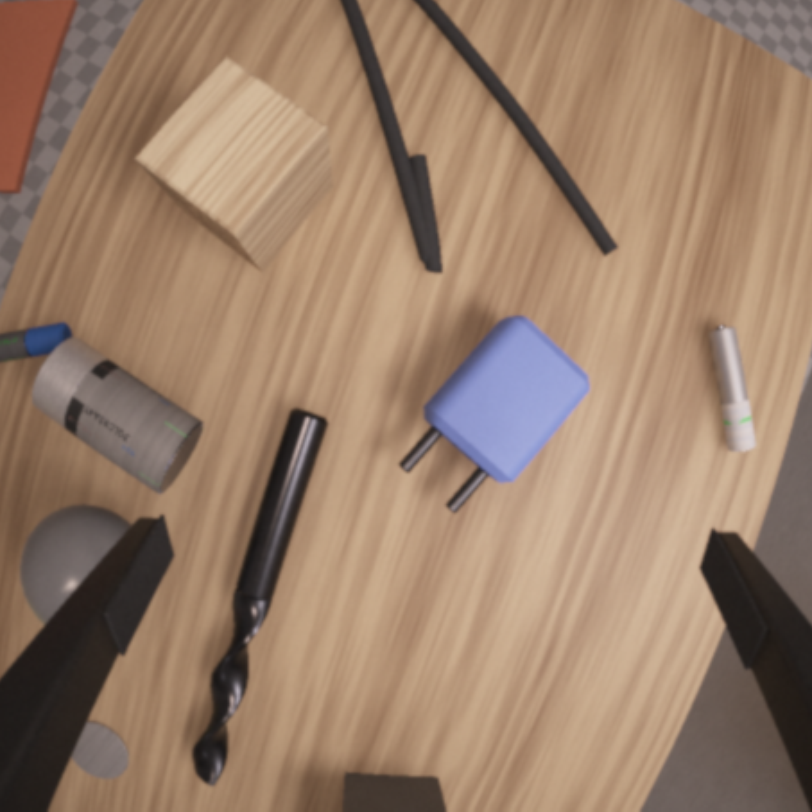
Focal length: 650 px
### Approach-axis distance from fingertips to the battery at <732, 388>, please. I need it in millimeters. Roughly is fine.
102 millimetres

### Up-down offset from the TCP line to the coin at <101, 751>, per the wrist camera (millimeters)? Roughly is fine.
124 millimetres down

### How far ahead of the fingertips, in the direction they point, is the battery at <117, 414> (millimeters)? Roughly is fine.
58 millimetres

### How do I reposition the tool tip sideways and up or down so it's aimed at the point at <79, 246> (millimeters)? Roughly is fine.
122 millimetres left; 38 millimetres up

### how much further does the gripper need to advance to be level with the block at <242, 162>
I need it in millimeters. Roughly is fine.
68 millimetres

